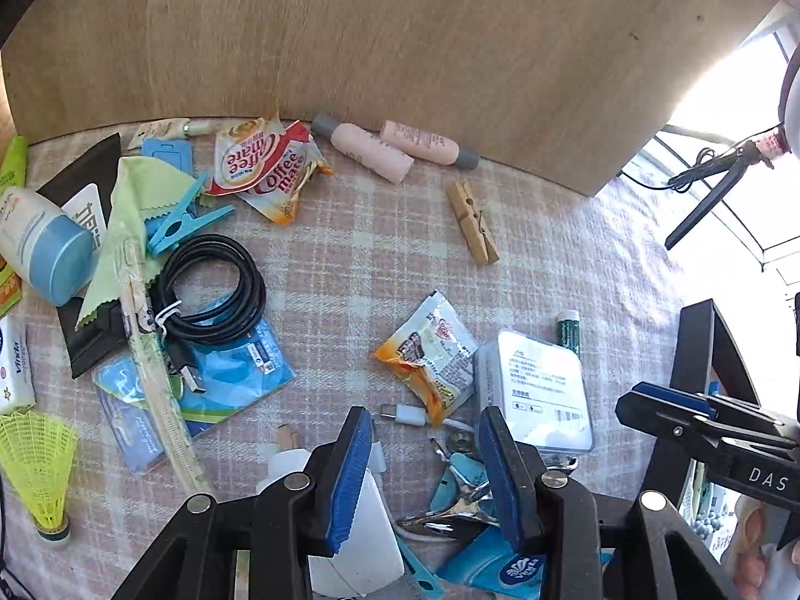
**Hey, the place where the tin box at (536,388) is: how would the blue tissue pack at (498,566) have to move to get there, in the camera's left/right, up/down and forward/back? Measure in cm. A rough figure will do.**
2 centimeters to the right, 10 centimeters up, 2 centimeters forward

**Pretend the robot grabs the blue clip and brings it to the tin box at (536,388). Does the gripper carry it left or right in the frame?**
right

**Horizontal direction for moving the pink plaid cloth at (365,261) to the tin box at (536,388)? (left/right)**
right

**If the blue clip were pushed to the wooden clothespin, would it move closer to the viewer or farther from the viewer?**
farther

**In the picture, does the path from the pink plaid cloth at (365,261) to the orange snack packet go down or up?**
down

